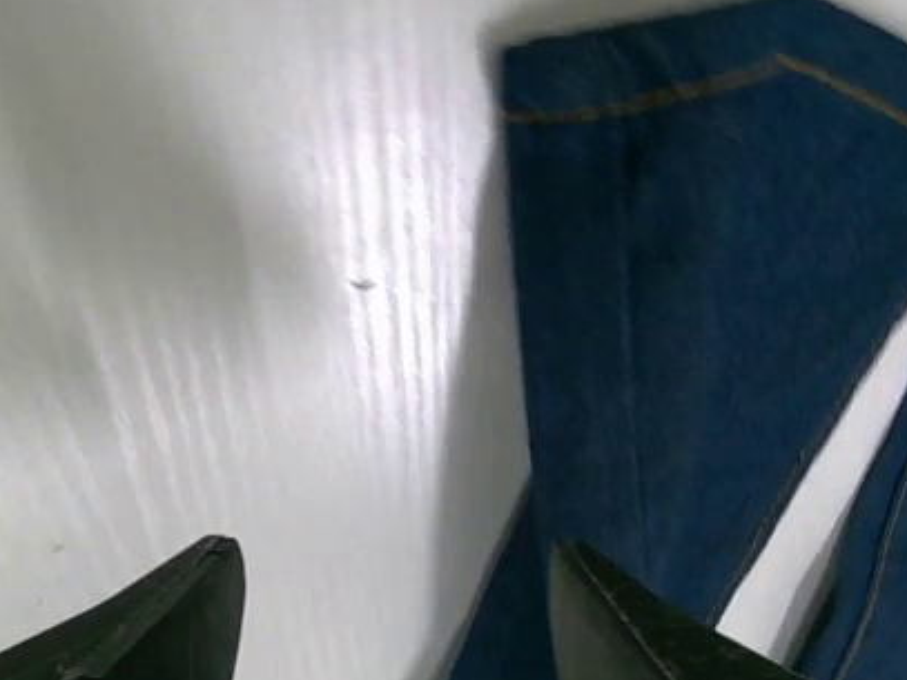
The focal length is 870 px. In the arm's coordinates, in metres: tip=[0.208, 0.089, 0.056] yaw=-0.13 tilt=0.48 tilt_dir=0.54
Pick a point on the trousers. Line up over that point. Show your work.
Trousers: at (745, 179)
Where the gripper would land: (317, 421)
Gap right in the image: about 0.095 m
Gap up in the image: about 0.042 m
Image right, in the arm's axes = (cos(yaw), sin(yaw)) = (cos(-0.13), sin(-0.13)) = (0.992, -0.130)
Image up, in the arm's axes = (-sin(yaw), cos(yaw)) = (0.130, 0.992)
Move = gap right * image right + gap up * image up = 0.095 * (0.992, -0.130) + 0.042 * (0.130, 0.992) = (0.100, 0.029) m
Goal = tip + move = (0.208, 0.089) + (0.100, 0.029) = (0.308, 0.118) m
Distance to move = sqrt(0.100^2 + 0.029^2) = 0.104 m
Lined up to begin with (within 0.02 m)? 0.104 >= 0.02, so no
